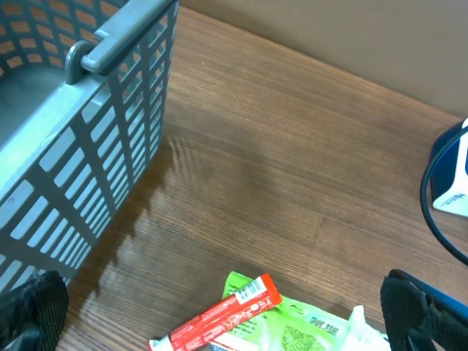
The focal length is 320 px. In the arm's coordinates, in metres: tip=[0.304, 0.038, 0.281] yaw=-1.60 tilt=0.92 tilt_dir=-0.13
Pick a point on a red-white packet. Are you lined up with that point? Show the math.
Red-white packet: at (256, 297)
Going straight down, the gripper lands at: (191, 320)
Offset right in the picture ≈ 0.067 m
Offset up in the picture ≈ 0.022 m
Picture right, in the arm's axes = (cos(yaw), sin(yaw)) = (cos(-1.60), sin(-1.60)) = (-0.029, -1.000)
Picture up, in the arm's axes = (-sin(yaw), cos(yaw)) = (1.000, -0.029)
Move = offset right × picture right + offset up × picture up = 0.067 × (-0.029, -1.000) + 0.022 × (1.000, -0.029) = (0.020, -0.068) m
New position = tip + move = (0.304, 0.038) + (0.020, -0.068) = (0.324, -0.030) m
Distance to move = √(0.020² + (-0.068)²) = 0.071 m
Lined up (within 0.02 m)? 0.071 ≥ 0.02, so no
